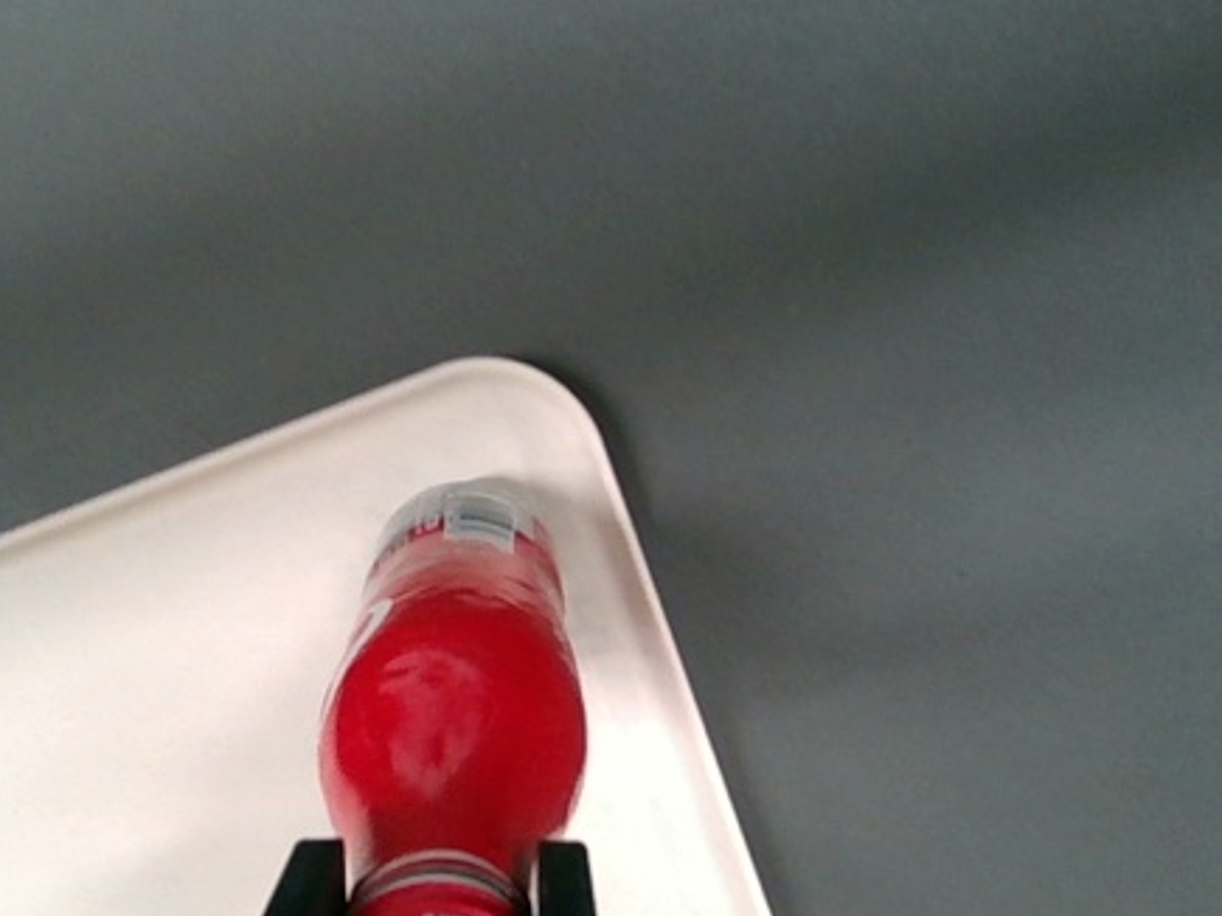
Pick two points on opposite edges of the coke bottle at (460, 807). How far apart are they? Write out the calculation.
Physical size ≈ 4.1 cm
Endpoints: (330, 807), (574, 807)
Apparent size = 574 − 330 = 244 px
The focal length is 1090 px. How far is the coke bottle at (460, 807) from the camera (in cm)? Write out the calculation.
Distance = focal length × physical size / apparent size = 1090 × 4.1 / 244 = 18.3 cm
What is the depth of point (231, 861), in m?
0.327
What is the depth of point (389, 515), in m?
0.312
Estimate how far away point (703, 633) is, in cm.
30.9
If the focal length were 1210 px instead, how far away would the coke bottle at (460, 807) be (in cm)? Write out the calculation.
Distance = focal length × physical size / apparent size = 1210 × 4.1 / 244 = 20.3 cm
